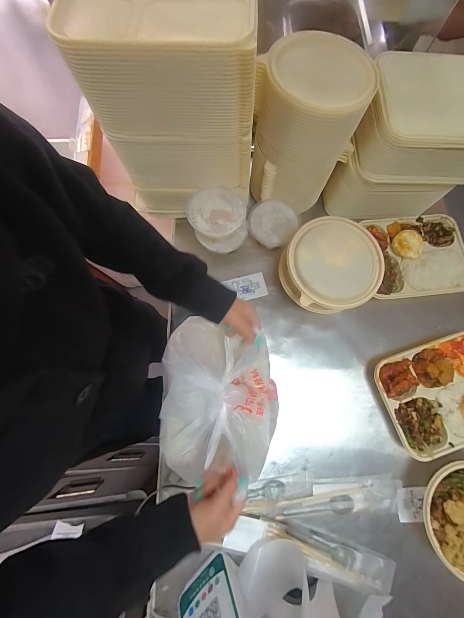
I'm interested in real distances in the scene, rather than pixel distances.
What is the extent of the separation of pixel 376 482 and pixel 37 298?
24.79 inches

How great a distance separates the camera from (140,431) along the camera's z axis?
2.043ft

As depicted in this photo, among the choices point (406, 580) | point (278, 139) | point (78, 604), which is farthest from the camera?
point (406, 580)

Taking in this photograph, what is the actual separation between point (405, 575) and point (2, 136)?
827mm

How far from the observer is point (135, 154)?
43.6cm

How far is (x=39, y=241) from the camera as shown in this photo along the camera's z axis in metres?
0.219

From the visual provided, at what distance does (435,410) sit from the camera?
517 mm

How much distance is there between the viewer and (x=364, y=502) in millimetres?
520

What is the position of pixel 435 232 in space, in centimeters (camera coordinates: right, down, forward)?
(47.7, -18.5, 58.1)

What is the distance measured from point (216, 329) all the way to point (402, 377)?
38.3cm

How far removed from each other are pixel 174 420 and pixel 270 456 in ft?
0.679

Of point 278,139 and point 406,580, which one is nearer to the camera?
point 278,139

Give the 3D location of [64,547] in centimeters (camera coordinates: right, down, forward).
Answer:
(-18.9, 26.7, 33.8)

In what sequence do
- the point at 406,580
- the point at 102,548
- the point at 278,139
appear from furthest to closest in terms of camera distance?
1. the point at 406,580
2. the point at 278,139
3. the point at 102,548

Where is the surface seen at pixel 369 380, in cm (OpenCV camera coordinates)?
(29.3, 14.4, 56.5)

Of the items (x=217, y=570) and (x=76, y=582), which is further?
(x=217, y=570)

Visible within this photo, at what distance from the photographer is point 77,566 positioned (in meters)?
0.325

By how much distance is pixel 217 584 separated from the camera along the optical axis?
1.508ft

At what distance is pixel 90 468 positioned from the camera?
2.748ft

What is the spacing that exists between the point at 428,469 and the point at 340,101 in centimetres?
67.5

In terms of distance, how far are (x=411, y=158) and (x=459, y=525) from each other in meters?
0.620

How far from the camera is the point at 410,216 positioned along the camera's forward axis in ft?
1.901

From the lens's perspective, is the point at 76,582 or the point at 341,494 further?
the point at 341,494
